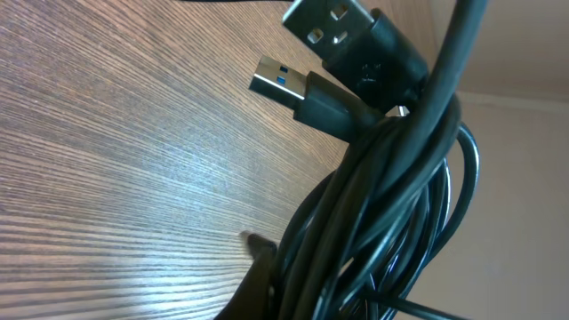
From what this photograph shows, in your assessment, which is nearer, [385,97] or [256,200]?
[385,97]

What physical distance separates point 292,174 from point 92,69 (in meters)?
0.238

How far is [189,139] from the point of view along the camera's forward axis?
23.9 centimetres

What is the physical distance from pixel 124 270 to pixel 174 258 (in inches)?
1.74

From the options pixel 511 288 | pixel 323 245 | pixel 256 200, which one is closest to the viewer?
pixel 323 245

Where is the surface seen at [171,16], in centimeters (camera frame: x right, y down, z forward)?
(-8.0, -10.1, 20.1)

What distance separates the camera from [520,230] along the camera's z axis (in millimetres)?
653

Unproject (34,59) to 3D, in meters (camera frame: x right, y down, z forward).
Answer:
(-0.135, -0.055, 0.153)

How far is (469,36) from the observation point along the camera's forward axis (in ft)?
0.224

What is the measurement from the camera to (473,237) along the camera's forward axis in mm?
695

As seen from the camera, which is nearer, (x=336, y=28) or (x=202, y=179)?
(x=336, y=28)

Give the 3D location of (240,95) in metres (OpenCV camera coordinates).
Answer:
(-0.041, -0.060, 0.267)

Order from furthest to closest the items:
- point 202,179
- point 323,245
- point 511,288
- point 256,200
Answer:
1. point 511,288
2. point 256,200
3. point 202,179
4. point 323,245

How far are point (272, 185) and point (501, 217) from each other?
25.10 inches

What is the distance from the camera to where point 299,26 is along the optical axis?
91 mm

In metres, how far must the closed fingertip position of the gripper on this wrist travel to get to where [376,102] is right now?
0.063

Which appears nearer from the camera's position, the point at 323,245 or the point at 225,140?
the point at 323,245

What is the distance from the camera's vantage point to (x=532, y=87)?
670 millimetres

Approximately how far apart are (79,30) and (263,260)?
0.173 meters

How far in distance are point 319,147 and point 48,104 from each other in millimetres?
296

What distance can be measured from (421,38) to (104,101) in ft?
1.930

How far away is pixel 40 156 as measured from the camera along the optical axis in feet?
0.545

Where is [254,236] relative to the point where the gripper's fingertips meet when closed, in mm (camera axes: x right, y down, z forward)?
(-35, 56, 244)

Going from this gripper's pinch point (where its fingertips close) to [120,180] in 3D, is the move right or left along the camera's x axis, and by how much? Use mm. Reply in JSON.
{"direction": "left", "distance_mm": 116}

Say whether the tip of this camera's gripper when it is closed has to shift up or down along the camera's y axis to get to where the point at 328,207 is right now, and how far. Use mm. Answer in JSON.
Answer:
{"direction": "up", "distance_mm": 21}

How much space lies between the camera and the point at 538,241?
2.075 feet

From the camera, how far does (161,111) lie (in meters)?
0.214
